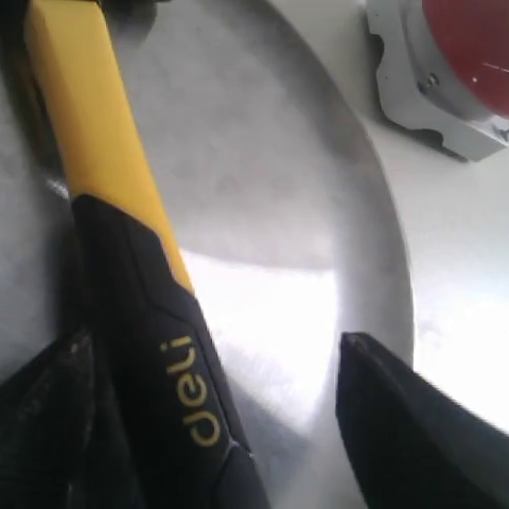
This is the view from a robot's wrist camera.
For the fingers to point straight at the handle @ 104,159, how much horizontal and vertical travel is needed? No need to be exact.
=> Left by 0.03 meters, up by 0.04 meters.
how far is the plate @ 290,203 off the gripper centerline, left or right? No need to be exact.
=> Right by 0.03 meters.
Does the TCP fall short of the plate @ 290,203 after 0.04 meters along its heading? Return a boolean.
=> True
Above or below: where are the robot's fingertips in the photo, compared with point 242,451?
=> Above.
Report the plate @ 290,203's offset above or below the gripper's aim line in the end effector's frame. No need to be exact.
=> Up by 0.01 meters.
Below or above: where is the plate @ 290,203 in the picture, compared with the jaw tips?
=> Above.
